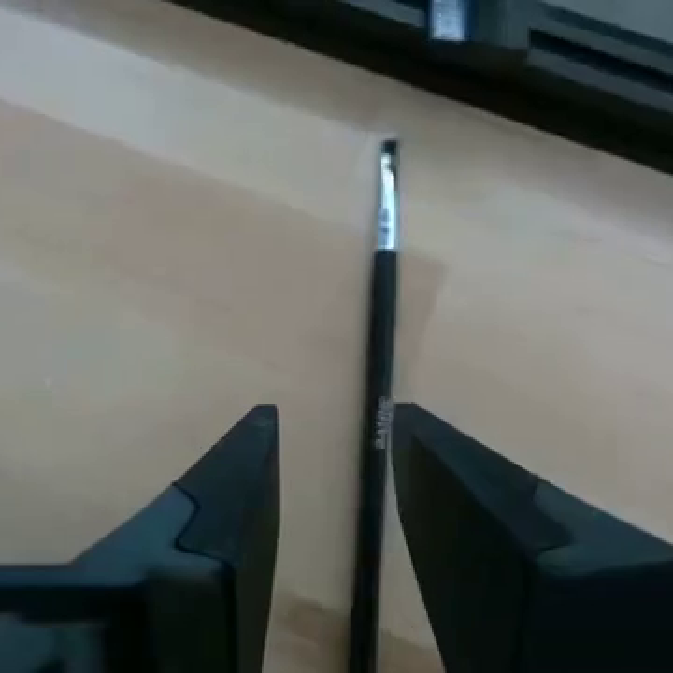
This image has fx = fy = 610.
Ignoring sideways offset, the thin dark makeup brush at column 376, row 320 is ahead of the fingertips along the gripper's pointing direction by 5 centimetres.
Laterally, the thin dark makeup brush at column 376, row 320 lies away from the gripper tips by 1 centimetre right.
